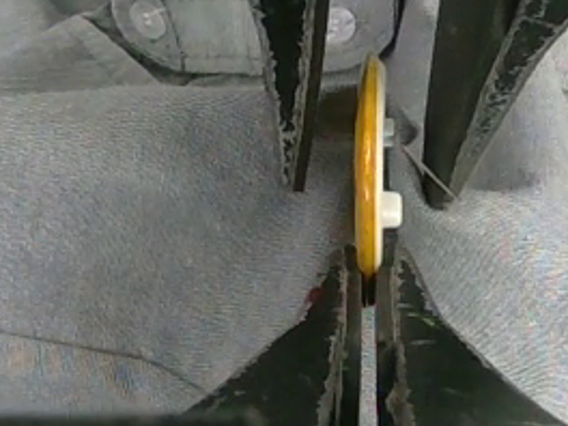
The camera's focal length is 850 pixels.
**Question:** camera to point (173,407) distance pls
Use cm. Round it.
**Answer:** 17cm

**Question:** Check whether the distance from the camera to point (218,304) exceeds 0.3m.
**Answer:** no

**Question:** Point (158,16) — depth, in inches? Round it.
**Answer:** 10in

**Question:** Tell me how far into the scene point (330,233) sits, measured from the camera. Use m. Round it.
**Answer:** 0.16m

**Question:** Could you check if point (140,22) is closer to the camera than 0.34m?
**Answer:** yes

